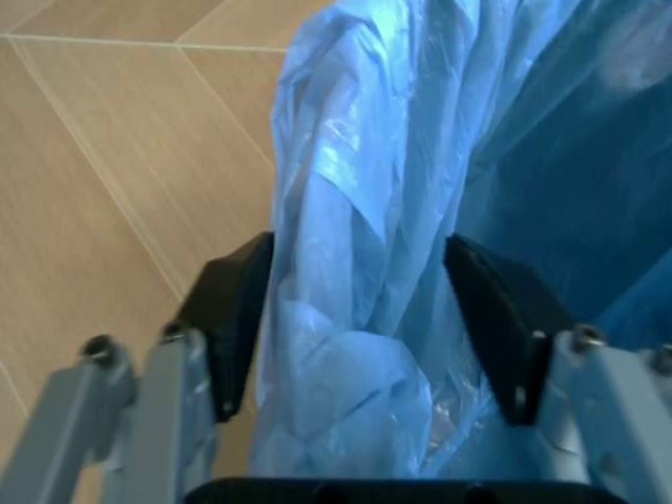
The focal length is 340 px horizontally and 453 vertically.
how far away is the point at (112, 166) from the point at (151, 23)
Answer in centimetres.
around 16.2 centimetres
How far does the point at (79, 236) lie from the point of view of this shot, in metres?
around 0.343 metres
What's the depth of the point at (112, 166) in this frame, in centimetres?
around 36.8 centimetres
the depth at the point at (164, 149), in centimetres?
around 37.9 centimetres
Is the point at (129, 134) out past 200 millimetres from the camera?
yes
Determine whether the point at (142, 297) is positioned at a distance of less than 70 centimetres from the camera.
yes
